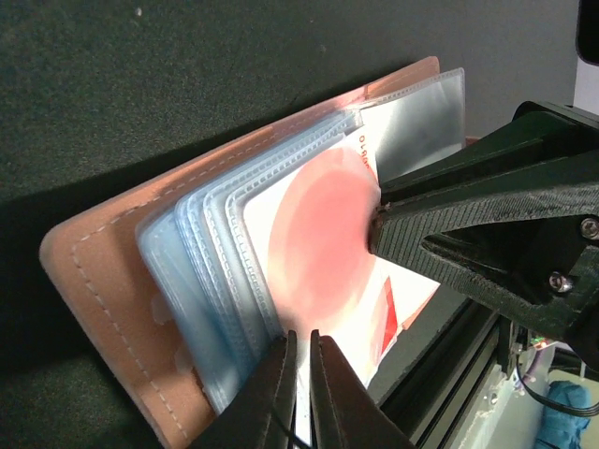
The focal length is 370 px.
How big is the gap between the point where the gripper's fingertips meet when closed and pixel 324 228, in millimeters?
34

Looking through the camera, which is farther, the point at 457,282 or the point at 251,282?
the point at 457,282

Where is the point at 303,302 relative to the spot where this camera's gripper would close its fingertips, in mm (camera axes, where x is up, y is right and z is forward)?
(13, 0, 2)

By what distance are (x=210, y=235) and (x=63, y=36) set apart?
42 millimetres

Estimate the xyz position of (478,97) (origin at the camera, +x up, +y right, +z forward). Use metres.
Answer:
(0.077, 0.106, 0.216)

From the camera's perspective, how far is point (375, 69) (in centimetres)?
13.2

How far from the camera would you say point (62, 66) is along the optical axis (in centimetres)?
6.2

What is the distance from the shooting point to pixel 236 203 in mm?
78

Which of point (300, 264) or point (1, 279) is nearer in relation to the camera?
point (1, 279)

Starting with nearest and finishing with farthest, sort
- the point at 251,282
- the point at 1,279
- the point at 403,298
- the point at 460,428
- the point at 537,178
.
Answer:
the point at 1,279, the point at 251,282, the point at 537,178, the point at 403,298, the point at 460,428

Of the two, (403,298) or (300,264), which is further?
(403,298)

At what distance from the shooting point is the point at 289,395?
69mm

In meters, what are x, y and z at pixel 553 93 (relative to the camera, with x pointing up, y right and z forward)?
(0.142, 0.268, 0.384)

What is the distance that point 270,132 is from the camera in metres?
0.096

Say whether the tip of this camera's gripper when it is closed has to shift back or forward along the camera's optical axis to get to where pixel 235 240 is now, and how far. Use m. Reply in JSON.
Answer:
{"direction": "back", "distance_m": 0.017}

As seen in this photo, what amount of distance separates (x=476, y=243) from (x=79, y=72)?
0.130 m

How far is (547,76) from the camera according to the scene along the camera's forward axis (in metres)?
0.354

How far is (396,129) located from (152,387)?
0.110 m

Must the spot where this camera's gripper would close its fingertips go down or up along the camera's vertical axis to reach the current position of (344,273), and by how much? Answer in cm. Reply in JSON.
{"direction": "up", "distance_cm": 1.9}

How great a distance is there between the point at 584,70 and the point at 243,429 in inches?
26.66

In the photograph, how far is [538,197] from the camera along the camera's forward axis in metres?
0.101

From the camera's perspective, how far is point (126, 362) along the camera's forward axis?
7.0cm

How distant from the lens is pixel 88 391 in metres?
0.072

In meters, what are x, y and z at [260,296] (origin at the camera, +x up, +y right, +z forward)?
(-0.016, -0.009, 0.086)

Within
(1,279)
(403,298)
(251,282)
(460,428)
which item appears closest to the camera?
(1,279)

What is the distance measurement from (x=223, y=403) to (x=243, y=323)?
1.9cm

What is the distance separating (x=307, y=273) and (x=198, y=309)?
0.106 feet
